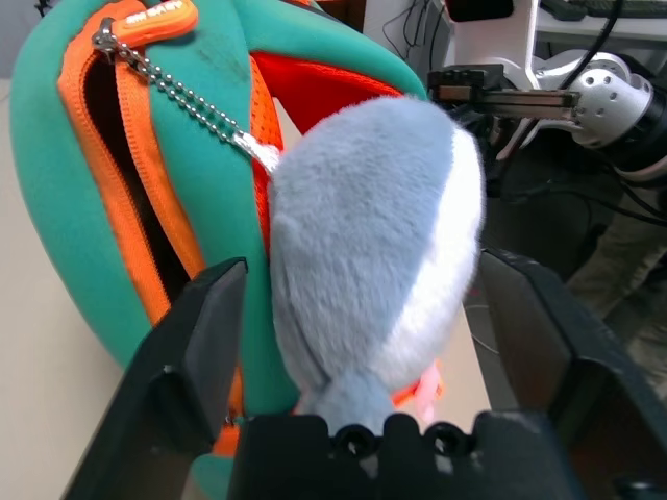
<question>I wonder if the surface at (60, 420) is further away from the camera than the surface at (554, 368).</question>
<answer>Yes</answer>
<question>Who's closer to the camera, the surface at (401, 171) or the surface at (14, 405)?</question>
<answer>surface at (401, 171)</answer>
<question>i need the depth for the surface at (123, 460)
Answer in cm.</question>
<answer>6.8</answer>
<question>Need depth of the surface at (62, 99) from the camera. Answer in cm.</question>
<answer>13.2</answer>
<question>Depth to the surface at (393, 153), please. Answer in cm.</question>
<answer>12.1</answer>
